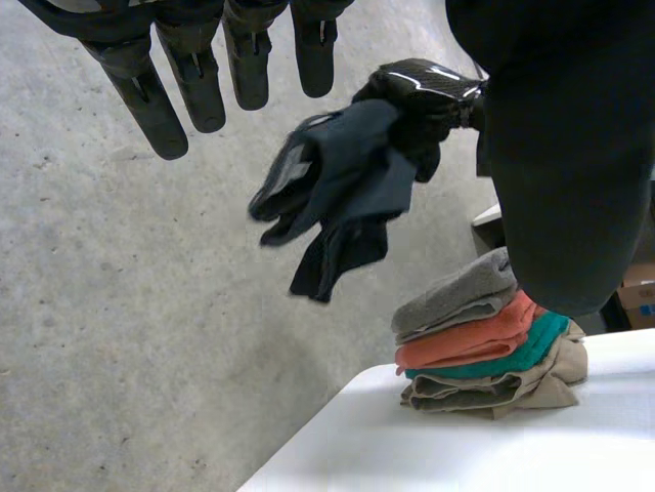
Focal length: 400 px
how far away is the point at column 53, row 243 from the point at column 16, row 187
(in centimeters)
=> 8.6 centimeters.
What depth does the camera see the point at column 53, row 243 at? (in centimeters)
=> 54.6 centimeters.
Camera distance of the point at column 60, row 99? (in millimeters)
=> 605 millimeters.
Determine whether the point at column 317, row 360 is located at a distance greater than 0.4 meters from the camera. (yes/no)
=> Yes.
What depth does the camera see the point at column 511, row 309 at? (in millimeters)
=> 518 millimeters.
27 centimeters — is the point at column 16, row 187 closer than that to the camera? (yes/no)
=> No.
